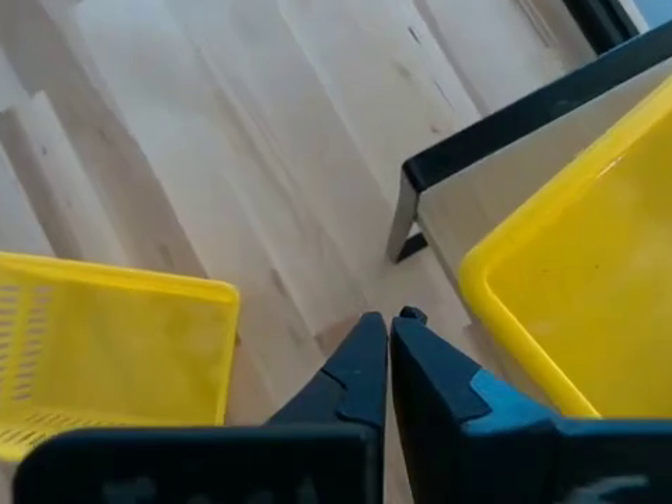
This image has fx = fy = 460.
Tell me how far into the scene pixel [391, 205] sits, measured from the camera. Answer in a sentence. The estimated depth of pixel [391, 205] from the camera is 320mm.
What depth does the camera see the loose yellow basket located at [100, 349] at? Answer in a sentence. The camera sees the loose yellow basket located at [100, 349] at a depth of 313mm.
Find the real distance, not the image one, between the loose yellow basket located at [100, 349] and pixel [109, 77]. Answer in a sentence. Between the loose yellow basket located at [100, 349] and pixel [109, 77], the distance is 193mm.
